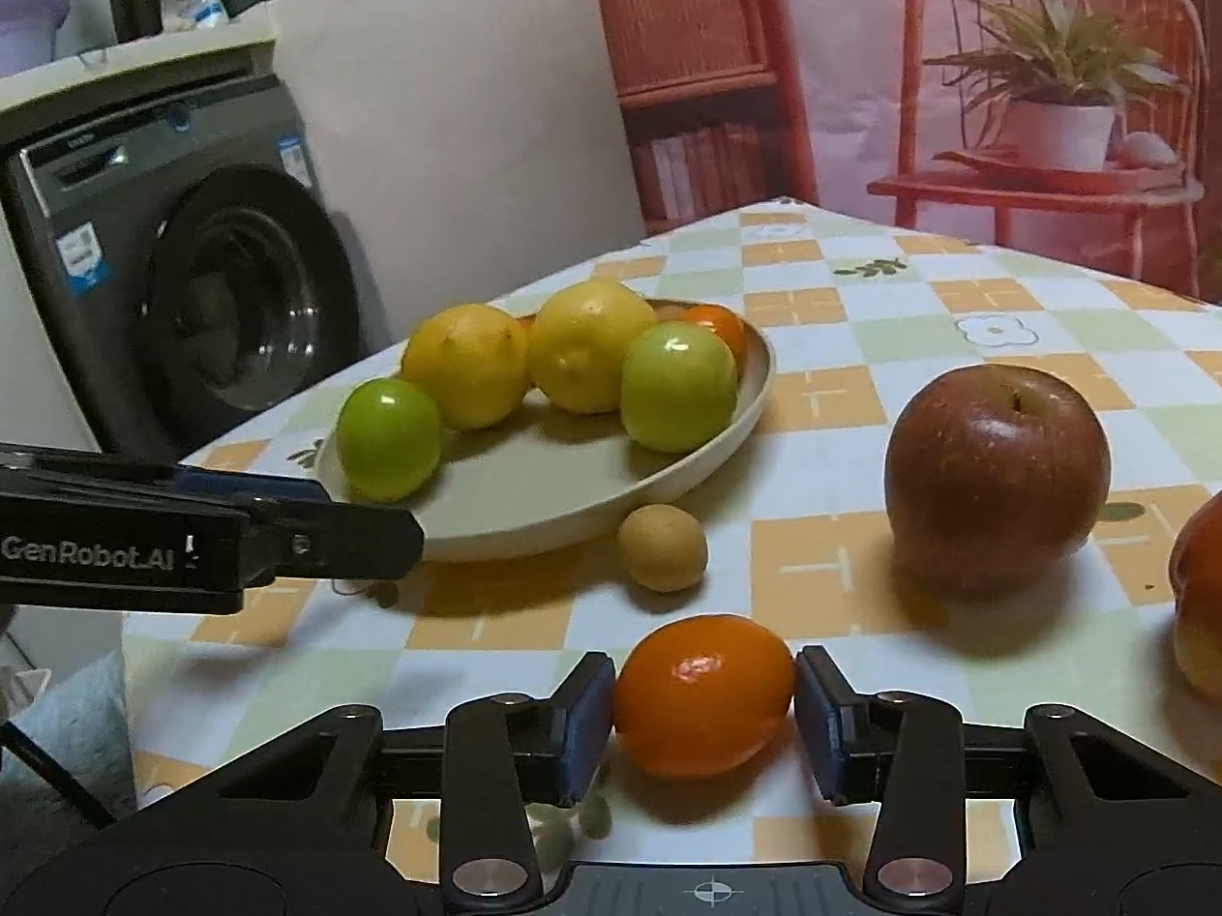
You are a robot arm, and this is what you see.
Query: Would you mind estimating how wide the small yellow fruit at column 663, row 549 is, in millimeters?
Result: 26 millimeters
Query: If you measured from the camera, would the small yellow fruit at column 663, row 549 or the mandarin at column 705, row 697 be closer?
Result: The mandarin
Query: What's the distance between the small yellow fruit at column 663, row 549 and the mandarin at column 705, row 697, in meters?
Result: 0.081 meters
